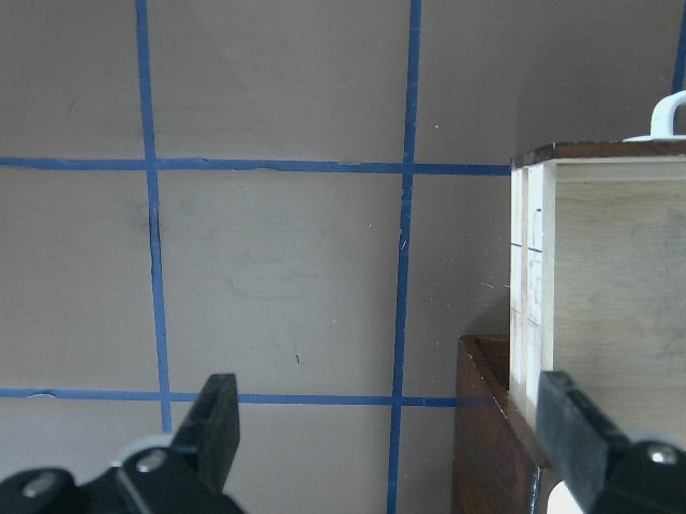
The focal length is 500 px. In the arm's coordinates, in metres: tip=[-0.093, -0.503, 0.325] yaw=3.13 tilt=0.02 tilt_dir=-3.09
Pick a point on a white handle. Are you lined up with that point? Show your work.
White handle: pixel (666, 109)
Spot straight below the gripper: (365, 226)
Error right in the picture ≈ 0.197 m
Error up in the picture ≈ 0.095 m
Picture right, in the arm's axes = (cos(yaw), sin(yaw)) = (cos(3.13), sin(3.13)) = (-1.000, 0.012)
Picture up, in the arm's axes = (-sin(yaw), cos(yaw)) = (-0.012, -1.000)
Move = error right × picture right + error up × picture up = 0.197 × (-1.000, 0.012) + 0.095 × (-0.012, -1.000) = (-0.198, -0.093) m
New position = tip + move = (-0.093, -0.503) + (-0.198, -0.093) = (-0.291, -0.596) m
Length of the move = √((-0.198)² + (-0.093)²) = 0.219 m
Lined up (within 0.02 m)? 0.219 ≥ 0.02, so no
